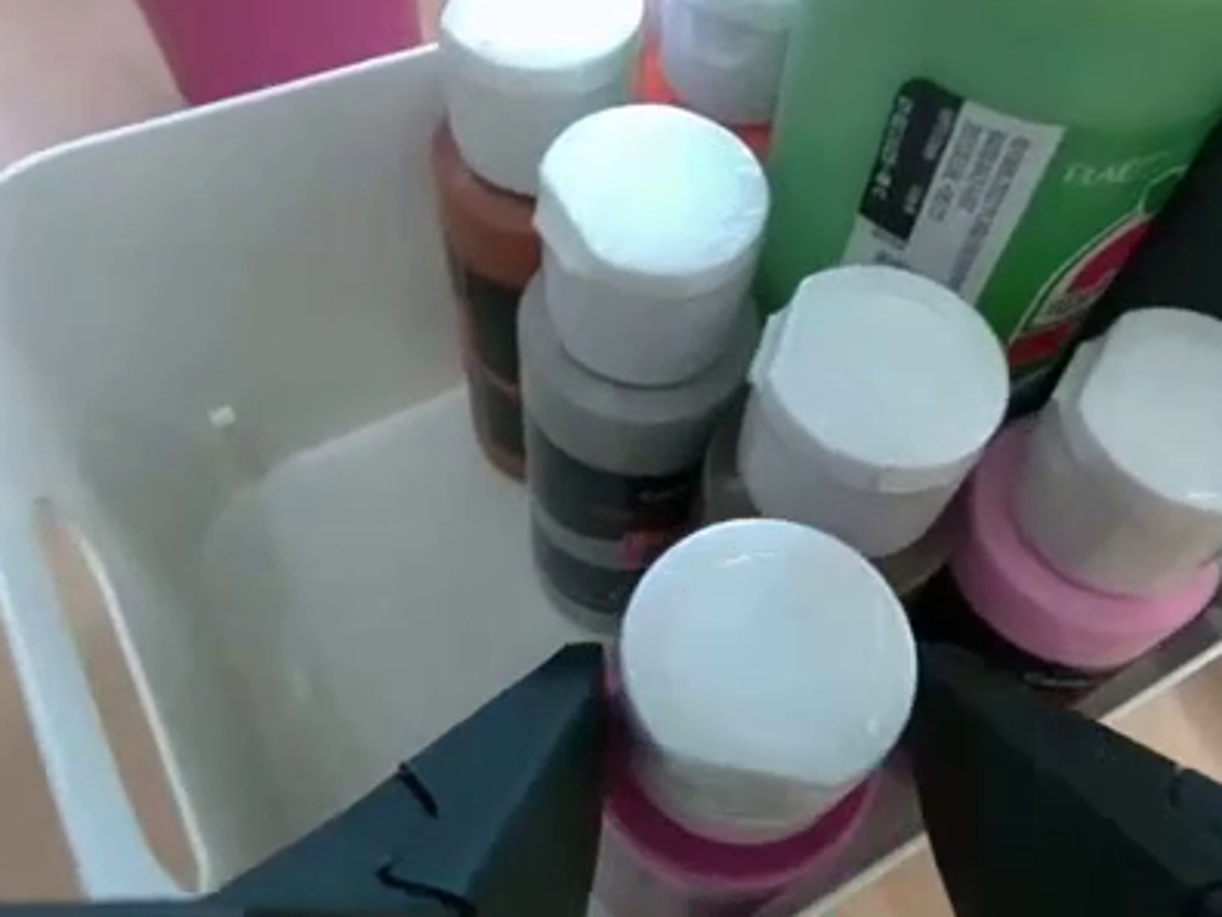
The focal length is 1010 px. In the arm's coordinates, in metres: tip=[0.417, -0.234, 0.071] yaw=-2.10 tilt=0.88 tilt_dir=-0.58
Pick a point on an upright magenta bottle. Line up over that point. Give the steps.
Upright magenta bottle: at (757, 674)
Spot straight below the gripper: (779, 697)
Gap right in the image ≈ -0.005 m
Gap up in the image ≈ -0.005 m (as if seen from straight overhead; perspective puts the point's pixel above the landing spot)
Image right, in the arm's axes = (cos(yaw), sin(yaw)) = (cos(-2.10), sin(-2.10)) = (-0.505, -0.863)
Image up, in the arm's axes = (-sin(yaw), cos(yaw)) = (0.863, -0.505)
Move = gap right × image right + gap up × image up = -0.005 × (-0.505, -0.863) + (-0.005) × (0.863, -0.505) = (-0.002, 0.007) m
Goal = tip + move = (0.417, -0.234) + (-0.002, 0.007) = (0.415, -0.227) m
Distance to move = √((-0.002)² + 0.007²) = 0.007 m
Already lined up (within 0.02 m)? 0.007 < 0.02, so yes
